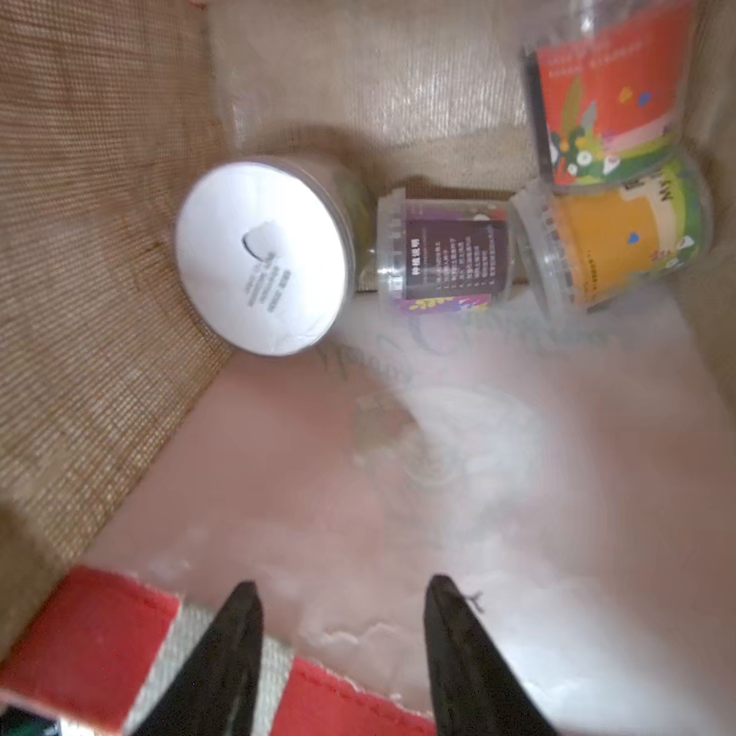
(1) Compared with the jaws, is the red jar at <603, 95> on the left or the right?
Solution: Right.
(2) vertical offset, wrist-cam image, gripper line to the purple-label jar at <451, 255>
Solution: Up by 4.4cm.
(3) The orange jar at <616, 243> — how much sideways and how much up or down to line up?
Solution: Right by 11.8cm, up by 5.2cm.
(4) For alignment with the white-lidded jar at <265, 255>, would you move the gripper left or right?
Solution: Left.
